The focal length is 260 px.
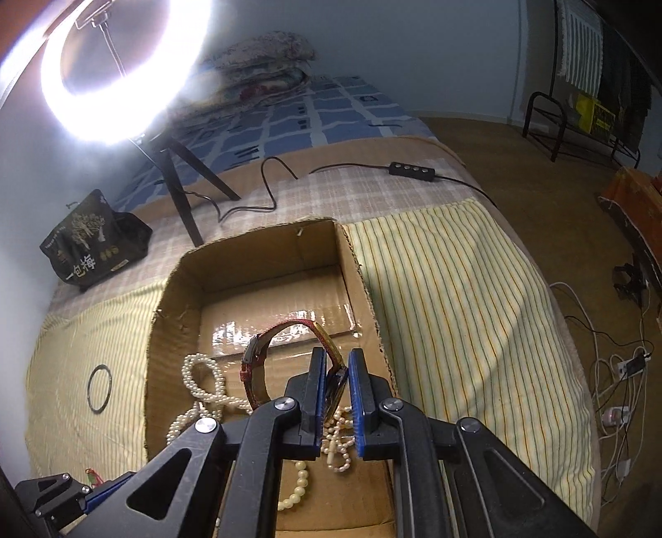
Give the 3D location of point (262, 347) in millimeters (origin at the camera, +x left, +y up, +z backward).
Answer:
(40, -33, -136)

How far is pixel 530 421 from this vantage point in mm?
147

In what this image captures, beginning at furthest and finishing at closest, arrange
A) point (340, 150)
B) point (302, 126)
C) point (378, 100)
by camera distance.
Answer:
point (378, 100)
point (302, 126)
point (340, 150)

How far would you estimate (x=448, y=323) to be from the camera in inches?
8.23

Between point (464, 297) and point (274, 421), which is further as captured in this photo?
point (464, 297)

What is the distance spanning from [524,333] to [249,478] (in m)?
0.25

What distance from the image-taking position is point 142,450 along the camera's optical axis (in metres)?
0.17

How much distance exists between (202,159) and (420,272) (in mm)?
642

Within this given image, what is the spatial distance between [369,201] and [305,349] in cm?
21.3

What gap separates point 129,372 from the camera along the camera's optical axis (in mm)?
225

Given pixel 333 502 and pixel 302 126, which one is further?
pixel 302 126

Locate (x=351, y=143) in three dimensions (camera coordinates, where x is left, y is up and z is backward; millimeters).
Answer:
(-36, 282, -440)

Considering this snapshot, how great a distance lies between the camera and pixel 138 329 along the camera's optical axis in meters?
0.26

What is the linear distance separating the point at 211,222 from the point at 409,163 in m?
0.33

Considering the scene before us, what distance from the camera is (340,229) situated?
0.676 feet

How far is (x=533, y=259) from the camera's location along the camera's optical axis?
236 mm

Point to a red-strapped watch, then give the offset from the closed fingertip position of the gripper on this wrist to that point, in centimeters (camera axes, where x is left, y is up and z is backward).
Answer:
[259,368], offset (4.3, -0.9, -0.6)

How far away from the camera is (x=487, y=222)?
0.865 feet
